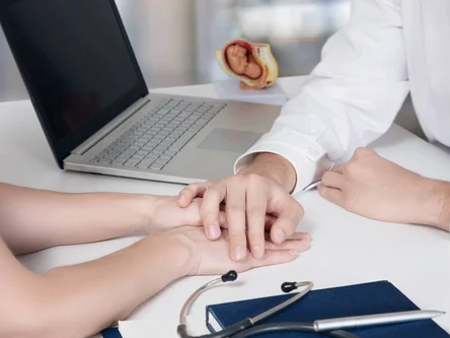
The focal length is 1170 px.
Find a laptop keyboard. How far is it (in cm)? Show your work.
Pixel: (159, 134)
Edge pixels: (94, 162), (222, 103)
Size in the image = sqrt((222 - 94)**2 + (162 - 103)**2) = 141 px
Actual size ~ 19.4 cm
Depth = focal length * actual size / size in the image = 1170 * 19.4 / 141 = 161.0 cm
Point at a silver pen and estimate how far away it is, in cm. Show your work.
Pixel: (374, 320)
Edge pixels: (314, 326), (444, 313)
Size in the image = sqrt((444 - 314)**2 + (326 - 313)**2) = 131 px
Actual size ~ 11.9 cm
Depth = focal length * actual size / size in the image = 1170 * 11.9 / 131 = 106.3 cm
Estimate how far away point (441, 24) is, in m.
1.54
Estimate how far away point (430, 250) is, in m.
1.29
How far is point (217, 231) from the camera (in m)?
1.27
